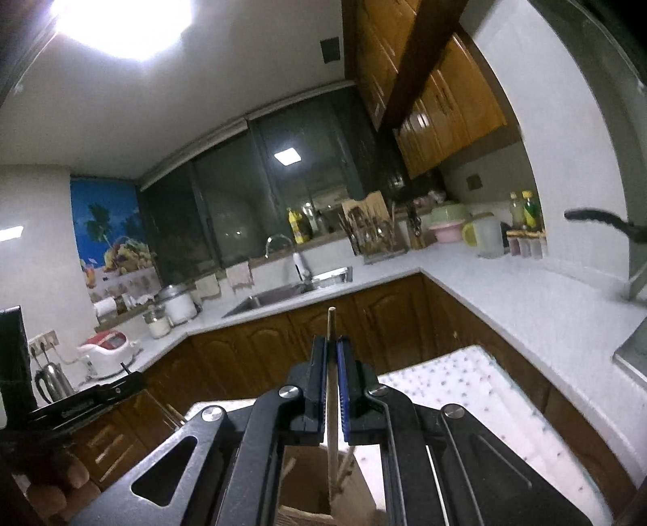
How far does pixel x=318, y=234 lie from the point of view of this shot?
Approximately 174.7 cm

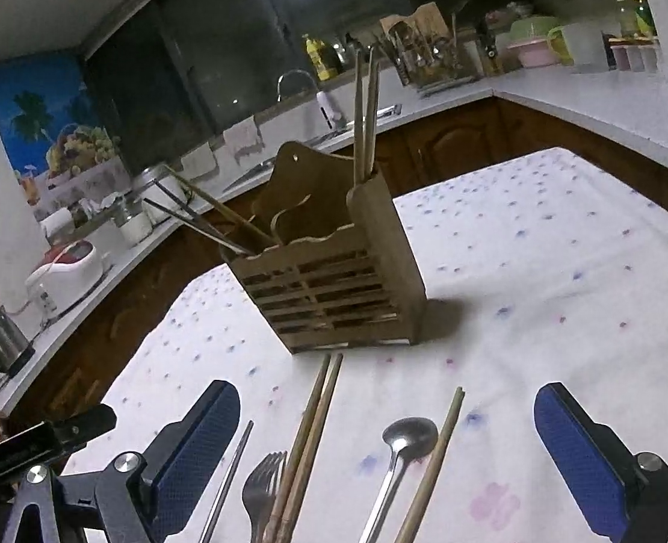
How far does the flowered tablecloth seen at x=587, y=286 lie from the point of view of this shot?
Approximately 24.4 cm

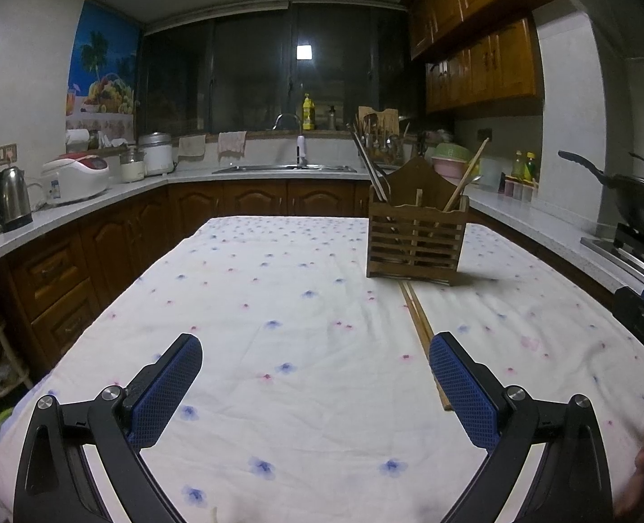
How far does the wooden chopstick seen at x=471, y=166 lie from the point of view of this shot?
Approximately 36.0 cm

